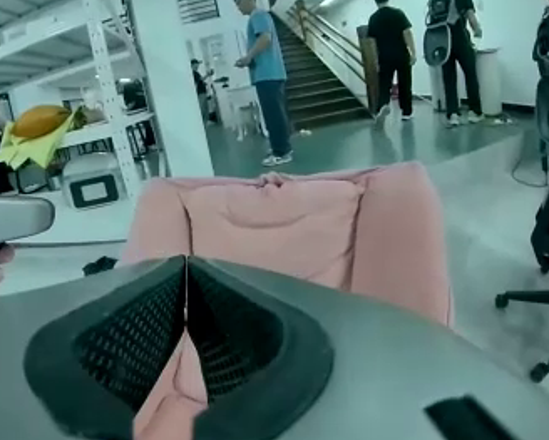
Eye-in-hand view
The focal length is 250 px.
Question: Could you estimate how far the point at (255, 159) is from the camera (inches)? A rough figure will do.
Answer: 103 in

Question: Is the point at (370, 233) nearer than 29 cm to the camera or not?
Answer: No

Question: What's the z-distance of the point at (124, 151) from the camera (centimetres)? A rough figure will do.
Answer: 75 cm

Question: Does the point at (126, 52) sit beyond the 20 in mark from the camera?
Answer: Yes

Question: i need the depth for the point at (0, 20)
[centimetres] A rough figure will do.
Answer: 59 cm

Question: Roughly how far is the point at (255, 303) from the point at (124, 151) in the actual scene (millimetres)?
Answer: 871 mm

